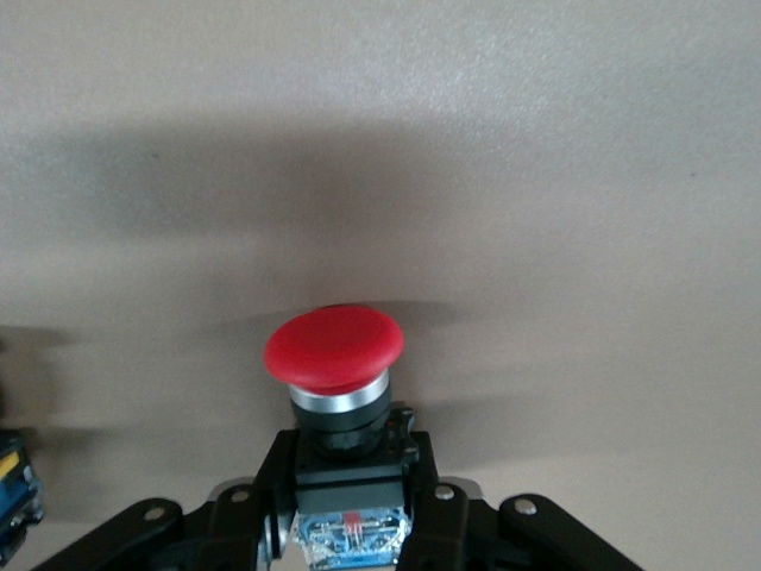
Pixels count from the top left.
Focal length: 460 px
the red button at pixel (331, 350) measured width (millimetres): 39
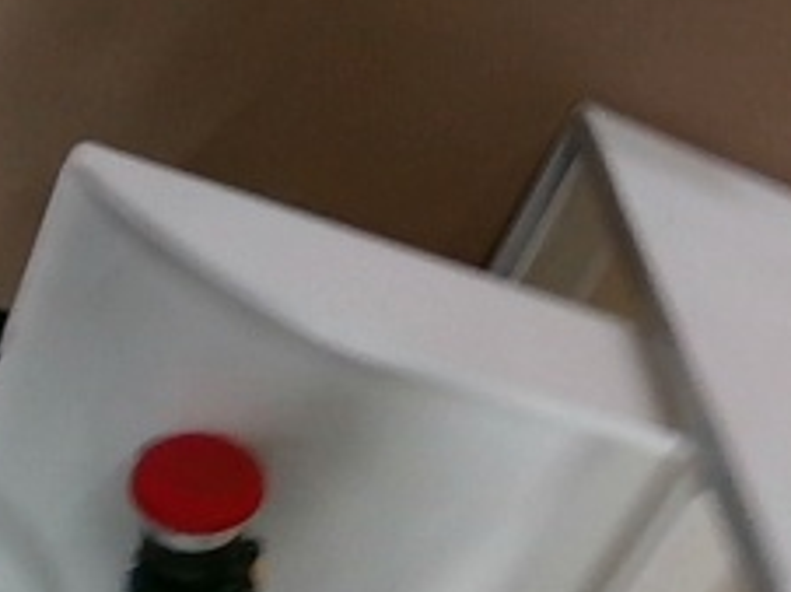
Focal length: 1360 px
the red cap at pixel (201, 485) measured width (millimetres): 38
